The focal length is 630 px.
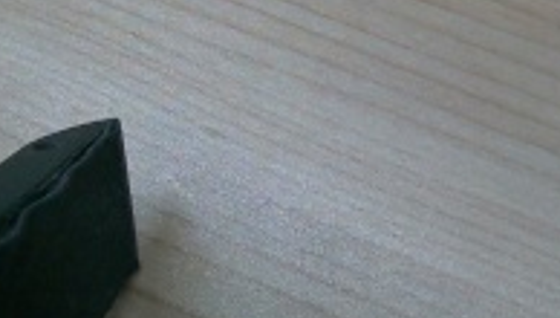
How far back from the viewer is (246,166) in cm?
10.4

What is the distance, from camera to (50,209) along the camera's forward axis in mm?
70

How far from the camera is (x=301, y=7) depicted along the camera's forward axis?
0.375 ft

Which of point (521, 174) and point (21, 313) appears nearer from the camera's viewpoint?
point (21, 313)

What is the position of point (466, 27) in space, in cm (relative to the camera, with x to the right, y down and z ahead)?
(3.3, -2.4, 10.8)

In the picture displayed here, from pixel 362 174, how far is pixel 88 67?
0.172 feet

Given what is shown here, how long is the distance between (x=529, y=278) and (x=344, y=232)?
1.12 inches

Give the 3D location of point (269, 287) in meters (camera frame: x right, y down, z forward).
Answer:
(-0.001, 0.019, 0.097)

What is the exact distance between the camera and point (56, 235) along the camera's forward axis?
0.071 meters

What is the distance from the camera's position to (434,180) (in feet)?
0.323

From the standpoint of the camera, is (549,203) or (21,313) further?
(549,203)

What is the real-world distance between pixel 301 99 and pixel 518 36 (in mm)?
40

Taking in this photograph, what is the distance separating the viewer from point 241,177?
104 millimetres

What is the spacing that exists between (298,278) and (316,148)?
0.83 inches

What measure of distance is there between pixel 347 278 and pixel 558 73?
1.97 inches

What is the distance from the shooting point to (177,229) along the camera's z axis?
10.2 centimetres

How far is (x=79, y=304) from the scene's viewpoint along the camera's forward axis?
7.6 cm

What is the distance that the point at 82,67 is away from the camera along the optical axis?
116mm

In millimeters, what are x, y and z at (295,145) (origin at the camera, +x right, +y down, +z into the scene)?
(3, -2, 104)

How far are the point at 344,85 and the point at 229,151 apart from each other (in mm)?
22

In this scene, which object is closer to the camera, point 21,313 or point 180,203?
point 21,313
